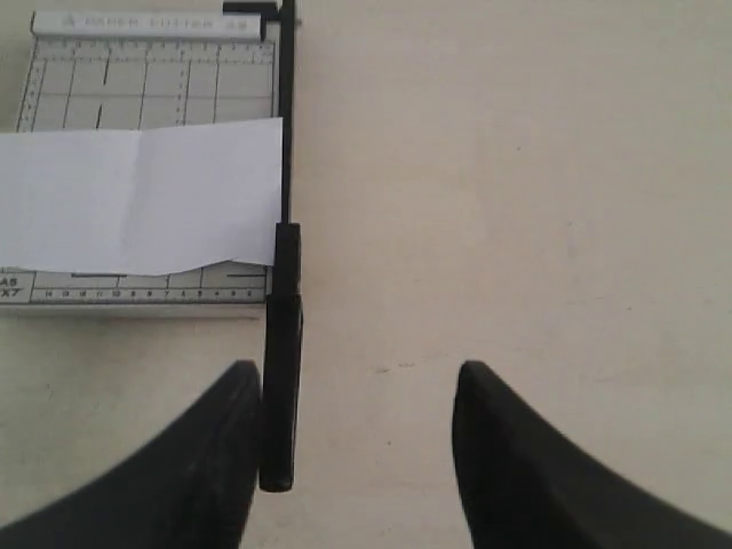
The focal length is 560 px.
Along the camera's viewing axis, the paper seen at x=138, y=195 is 14.6 inches out.
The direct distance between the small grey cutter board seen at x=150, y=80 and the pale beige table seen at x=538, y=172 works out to 11.4 inches.
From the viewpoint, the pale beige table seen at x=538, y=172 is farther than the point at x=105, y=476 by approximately 13.9 inches.
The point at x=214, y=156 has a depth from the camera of 15.0 inches.
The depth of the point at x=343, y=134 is 17.1 inches.
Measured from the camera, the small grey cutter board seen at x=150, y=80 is 15.9 inches away.
